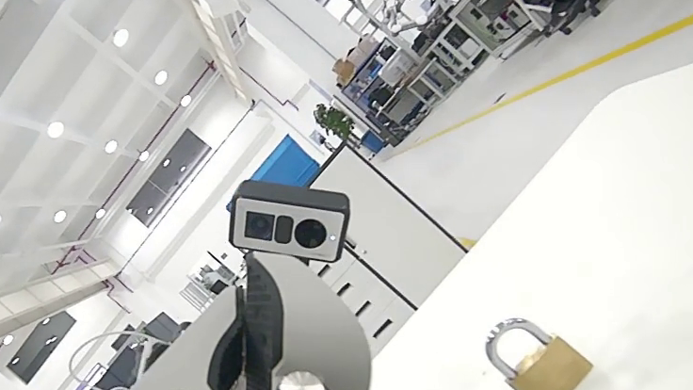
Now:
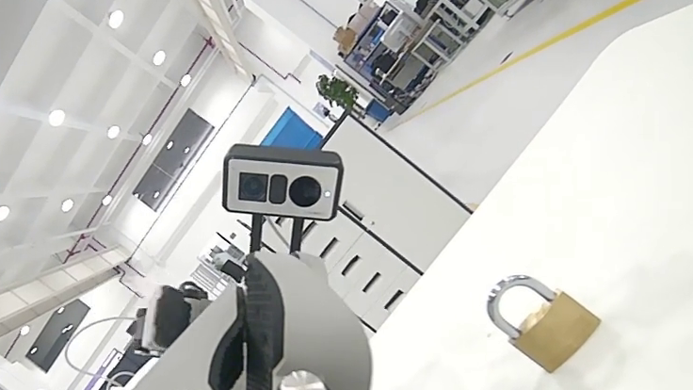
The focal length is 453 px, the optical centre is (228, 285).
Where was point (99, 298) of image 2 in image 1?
[85, 311]
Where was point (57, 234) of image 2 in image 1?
[48, 244]
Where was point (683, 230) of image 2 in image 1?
[673, 283]
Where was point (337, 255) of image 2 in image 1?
[330, 280]
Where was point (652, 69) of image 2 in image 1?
[645, 125]
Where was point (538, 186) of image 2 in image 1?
[532, 230]
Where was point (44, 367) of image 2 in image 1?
[25, 379]
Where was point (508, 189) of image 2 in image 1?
[503, 231]
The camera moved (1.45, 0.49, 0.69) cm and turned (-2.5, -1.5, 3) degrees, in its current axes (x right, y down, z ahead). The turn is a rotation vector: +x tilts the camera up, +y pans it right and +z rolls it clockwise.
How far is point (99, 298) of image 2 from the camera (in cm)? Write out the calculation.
In image 1: (85, 311)
Lens distortion: small
With the camera's turn undone = (85, 311) rotated by (2.5, 1.5, -3) degrees = (99, 298)
Parallax in x = 99 - 99 = 0 px, too small to triangulate
Estimated depth ≈ 651.2 cm
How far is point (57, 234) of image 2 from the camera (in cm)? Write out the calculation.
In image 1: (48, 244)
Lens distortion: small
With the camera's turn undone = (48, 244) rotated by (2.5, 1.5, -3) degrees = (58, 234)
Parallax in x = 58 - 57 = 1 px, too small to triangulate
Estimated depth ≈ 656.3 cm
